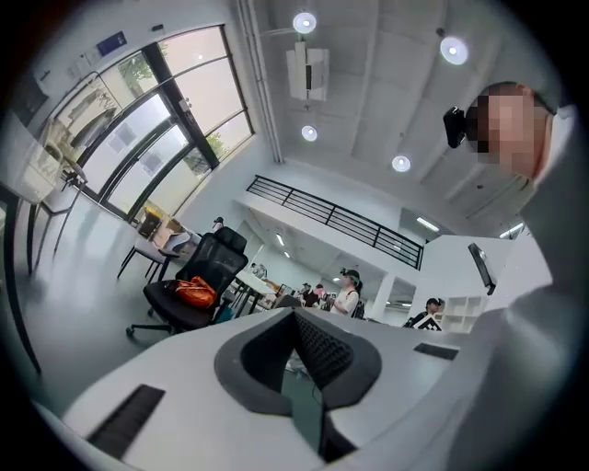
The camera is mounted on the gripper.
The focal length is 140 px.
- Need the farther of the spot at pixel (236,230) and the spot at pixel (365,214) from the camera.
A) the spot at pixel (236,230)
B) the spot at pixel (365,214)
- A
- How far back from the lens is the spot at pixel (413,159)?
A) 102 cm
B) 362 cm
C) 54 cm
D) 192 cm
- B
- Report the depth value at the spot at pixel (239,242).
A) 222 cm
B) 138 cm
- B
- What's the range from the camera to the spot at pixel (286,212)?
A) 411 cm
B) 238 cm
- A
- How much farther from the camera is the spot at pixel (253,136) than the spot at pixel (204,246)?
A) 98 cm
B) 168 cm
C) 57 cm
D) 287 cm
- D
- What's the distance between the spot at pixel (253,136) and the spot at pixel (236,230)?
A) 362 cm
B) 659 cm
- A
